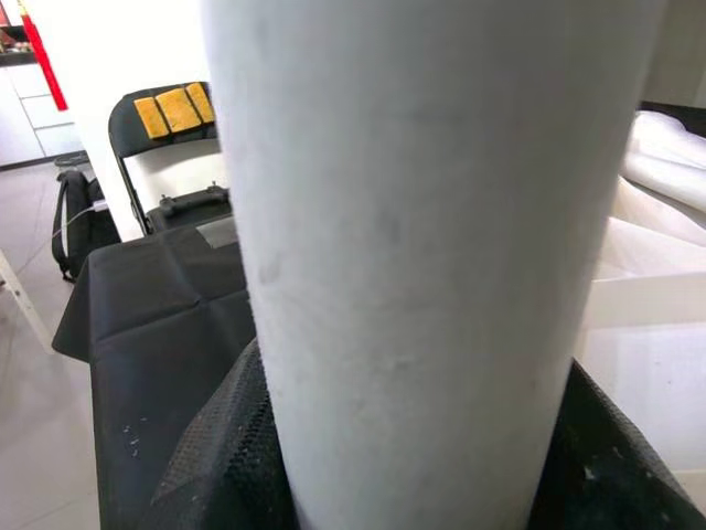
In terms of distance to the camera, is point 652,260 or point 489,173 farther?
point 652,260

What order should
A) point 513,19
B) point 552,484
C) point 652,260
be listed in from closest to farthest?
1. point 513,19
2. point 552,484
3. point 652,260

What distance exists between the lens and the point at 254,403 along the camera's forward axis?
0.064 metres

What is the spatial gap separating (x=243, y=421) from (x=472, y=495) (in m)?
0.032

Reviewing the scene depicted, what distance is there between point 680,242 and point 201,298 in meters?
0.366

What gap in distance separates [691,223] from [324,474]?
1.109 feet

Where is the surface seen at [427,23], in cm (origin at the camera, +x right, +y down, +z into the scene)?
(0.7, -2.2, 4.1)

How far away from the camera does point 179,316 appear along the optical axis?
37.6cm

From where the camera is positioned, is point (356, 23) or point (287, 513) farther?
point (287, 513)

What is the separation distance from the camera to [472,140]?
0.149 feet

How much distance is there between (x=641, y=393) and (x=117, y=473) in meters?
0.285

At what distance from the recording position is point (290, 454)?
0.061 metres

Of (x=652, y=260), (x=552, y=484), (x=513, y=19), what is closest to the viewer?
(x=513, y=19)

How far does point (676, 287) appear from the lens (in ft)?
0.874

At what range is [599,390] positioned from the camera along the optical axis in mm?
67

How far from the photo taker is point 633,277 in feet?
0.899

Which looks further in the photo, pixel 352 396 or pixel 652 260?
pixel 652 260

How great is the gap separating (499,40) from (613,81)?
0.045 feet

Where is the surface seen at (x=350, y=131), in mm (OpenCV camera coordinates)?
(0, -13, 46)

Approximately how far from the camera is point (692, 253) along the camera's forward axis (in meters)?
0.278

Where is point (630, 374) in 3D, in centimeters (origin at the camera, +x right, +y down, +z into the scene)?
(14.8, 6.0, 23.2)

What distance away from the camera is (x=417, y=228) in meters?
0.050
